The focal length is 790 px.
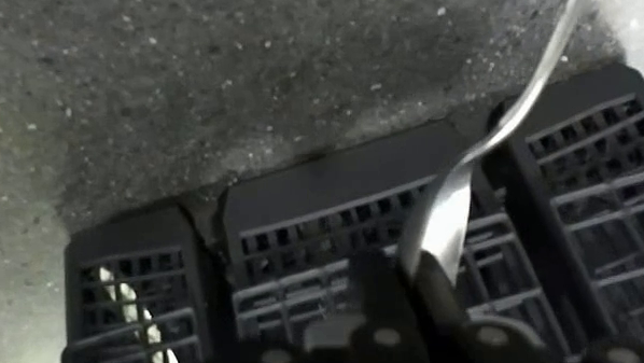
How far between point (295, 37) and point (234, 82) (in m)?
0.023

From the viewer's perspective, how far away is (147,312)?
25.4 centimetres

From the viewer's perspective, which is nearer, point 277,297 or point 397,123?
point 277,297

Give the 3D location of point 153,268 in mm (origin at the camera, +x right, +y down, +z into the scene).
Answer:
(-58, 30, 263)

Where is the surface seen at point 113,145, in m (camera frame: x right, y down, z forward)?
(-0.066, -0.011, 0.246)

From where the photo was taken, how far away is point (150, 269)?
0.268m

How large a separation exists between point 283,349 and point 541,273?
142 millimetres

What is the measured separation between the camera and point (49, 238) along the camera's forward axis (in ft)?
0.905

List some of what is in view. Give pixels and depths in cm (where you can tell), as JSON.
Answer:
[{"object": "shiny strip", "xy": [127, 294], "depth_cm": 26.1}, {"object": "silver spoon", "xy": [547, 64]}]

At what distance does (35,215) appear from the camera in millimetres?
264

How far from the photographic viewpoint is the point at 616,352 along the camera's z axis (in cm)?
12.6

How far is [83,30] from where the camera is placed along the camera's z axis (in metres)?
0.208

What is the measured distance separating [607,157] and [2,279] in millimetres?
216

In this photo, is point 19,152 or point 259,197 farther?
point 259,197

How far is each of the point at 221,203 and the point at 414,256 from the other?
128mm

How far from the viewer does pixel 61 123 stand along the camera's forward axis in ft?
0.764

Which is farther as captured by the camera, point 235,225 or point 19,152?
point 235,225

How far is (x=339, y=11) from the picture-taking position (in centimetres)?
22.8
